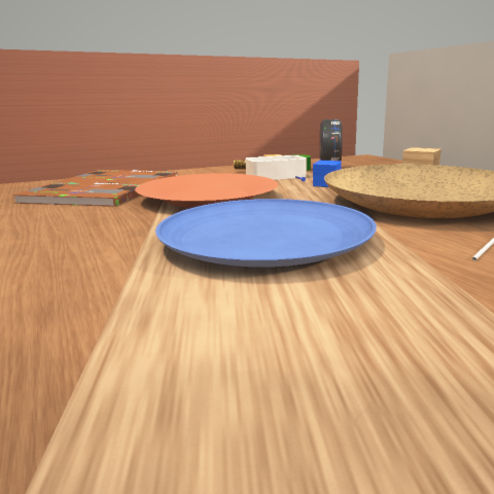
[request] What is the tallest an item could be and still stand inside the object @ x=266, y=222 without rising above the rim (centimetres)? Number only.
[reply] 1.2
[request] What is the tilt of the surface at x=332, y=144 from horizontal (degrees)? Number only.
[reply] 83
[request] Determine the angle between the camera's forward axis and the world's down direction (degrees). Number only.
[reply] 71
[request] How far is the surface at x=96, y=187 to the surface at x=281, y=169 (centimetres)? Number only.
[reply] 26.9
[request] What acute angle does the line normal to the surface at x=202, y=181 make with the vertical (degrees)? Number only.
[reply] 20
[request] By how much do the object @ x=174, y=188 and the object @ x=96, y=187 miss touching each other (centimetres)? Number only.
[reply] 1.1
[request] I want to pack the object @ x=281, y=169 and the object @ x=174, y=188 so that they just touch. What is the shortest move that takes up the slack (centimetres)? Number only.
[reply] 4.1
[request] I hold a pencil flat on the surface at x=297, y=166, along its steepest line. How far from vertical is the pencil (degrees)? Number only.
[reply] 0
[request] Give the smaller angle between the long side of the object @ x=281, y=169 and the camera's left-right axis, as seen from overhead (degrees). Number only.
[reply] 17
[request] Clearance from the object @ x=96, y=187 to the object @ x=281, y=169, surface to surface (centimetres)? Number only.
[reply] 11.0
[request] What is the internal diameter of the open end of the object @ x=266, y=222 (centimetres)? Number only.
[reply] 18.7
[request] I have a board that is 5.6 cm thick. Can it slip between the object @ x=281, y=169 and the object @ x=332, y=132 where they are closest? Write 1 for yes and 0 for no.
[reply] 0
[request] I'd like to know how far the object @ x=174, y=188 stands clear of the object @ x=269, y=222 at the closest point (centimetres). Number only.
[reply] 0.9
